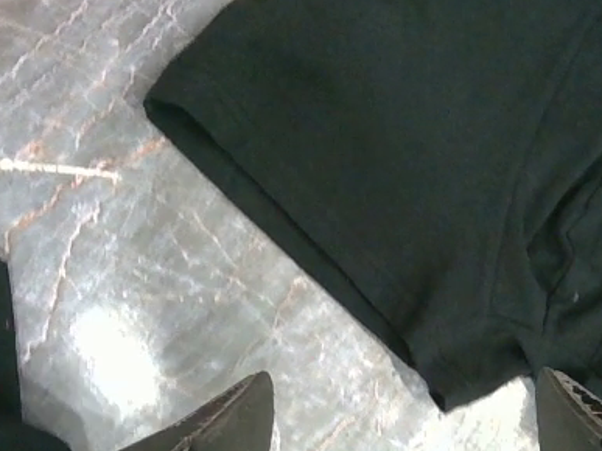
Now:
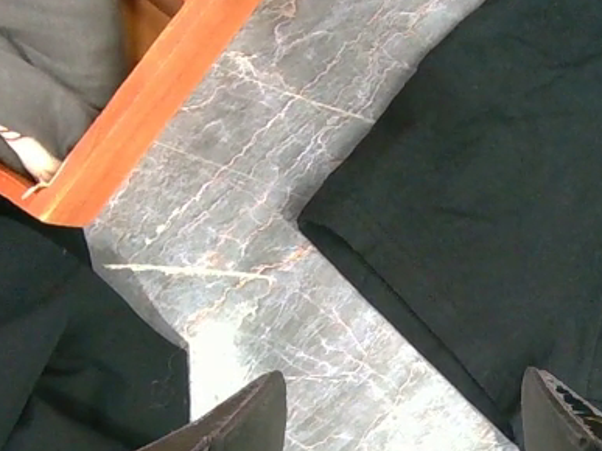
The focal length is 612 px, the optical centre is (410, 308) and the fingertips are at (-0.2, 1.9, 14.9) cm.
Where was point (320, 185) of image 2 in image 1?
[168, 65]
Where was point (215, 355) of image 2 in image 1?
[48, 270]
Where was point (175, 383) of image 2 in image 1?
out of view
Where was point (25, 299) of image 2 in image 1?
out of view
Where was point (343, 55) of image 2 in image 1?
out of view
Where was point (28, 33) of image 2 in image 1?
out of view
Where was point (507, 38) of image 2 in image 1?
out of view
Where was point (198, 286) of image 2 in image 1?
[20, 185]
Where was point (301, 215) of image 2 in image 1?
[148, 100]
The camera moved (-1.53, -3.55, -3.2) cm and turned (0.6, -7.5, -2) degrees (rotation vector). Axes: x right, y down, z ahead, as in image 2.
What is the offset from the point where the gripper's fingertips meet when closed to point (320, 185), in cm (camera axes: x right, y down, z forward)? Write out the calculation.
Match in image 1: (168, 65)
Lens distortion: small
Without the rotation = (168, 65) rotated by (-0.6, 7.5, 2) degrees = (265, 75)
Shift in y = 75 − 185 = -110 px
Pixels from centre = 75 − 308 = -233 px
Depth = (focal length × move down − pixels from centre × move ahead) / shift = (612 × (-3.55) − (-233) × (-3.2)) / (-110) = (-2172.6 − 745.6) / (-110) = -2918.2 / (-110) = 26.5 cm
Right of the camera = (x − centre x) × depth / focal length = (320 − 410) × 26.5 / 612 = -3.9 cm
Down from the camera = (y − centre y) × depth / focal length = (185 − 308) × 26.5 / 612 = -5.3 cm
Offset = (right, down, depth) − fingertips = (-3.9, -5.3, 26.5) − (-0.2, 1.9, 14.9) = (-3.7, -7.2, 11.6) cm
Is that point where the fingertips would close? no
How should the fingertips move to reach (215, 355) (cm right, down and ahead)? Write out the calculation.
Match in image 1: (48, 270)
Lens distortion: small
Without the rotation = (48, 270) rotated by (-0.6, 7.5, 2) degrees = (150, 268)
Shift in y = 268 − 355 = -87 px
Pixels from centre = 268 − 308 = -40 px
Depth = (focal length × move down − pixels from centre × move ahead) / shift = (612 × (-3.55) − (-40) × (-3.2)) / (-87) = (-2172.6 − 128) / (-87) = -2300.6 / (-87) = 26.4 cm
Right of the camera = (x − centre x) × depth / focal length = (215 − 410) × 26.4 / 612 = -8.4 cm
Down from the camera = (y − centre y) × depth / focal length = (355 − 308) × 26.4 / 612 = 2.0 cm
Offset = (right, down, depth) − fingertips = (-8.4, 2.0, 26.4) − (-0.2, 1.9, 14.9) = (-8.2, 0.1, 11.5) cm
Is that point where the fingertips would close? no
